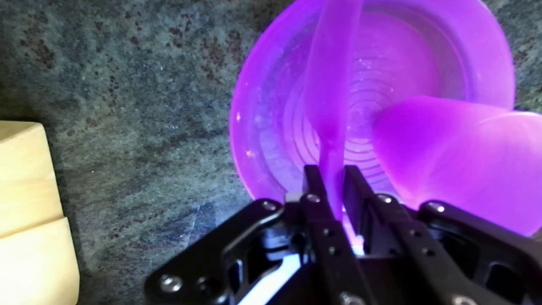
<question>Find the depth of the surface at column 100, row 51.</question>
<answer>Around 0.237 m</answer>
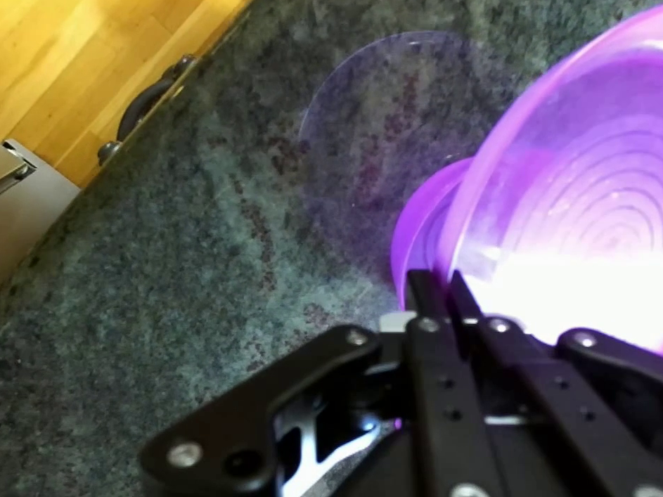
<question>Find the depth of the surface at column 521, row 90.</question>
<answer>Around 0.267 m</answer>
